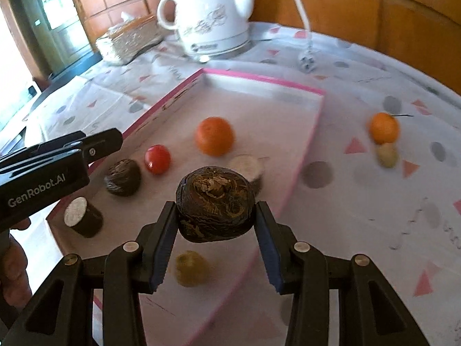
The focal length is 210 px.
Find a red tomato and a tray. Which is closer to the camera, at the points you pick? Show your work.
Red tomato: at (158, 155), depth ≈ 20.5 cm
Tray: at (272, 115), depth ≈ 24.4 cm
Comparison: 20.5 < 24.4
Closer to the camera: red tomato
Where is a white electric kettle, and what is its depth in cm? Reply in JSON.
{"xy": [211, 19], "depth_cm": 32.8}
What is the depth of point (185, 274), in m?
0.122
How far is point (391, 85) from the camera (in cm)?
24.9
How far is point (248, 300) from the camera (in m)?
0.122
